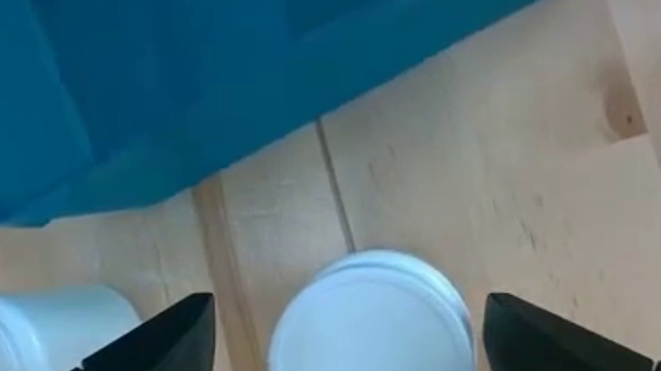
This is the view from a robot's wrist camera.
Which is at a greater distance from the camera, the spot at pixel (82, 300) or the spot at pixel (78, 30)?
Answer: the spot at pixel (78, 30)
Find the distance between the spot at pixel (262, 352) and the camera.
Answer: 169 mm
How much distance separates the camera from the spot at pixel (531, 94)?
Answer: 164 mm
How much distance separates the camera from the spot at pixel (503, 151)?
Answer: 164 mm
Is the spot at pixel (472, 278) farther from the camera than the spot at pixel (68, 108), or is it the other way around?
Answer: the spot at pixel (68, 108)
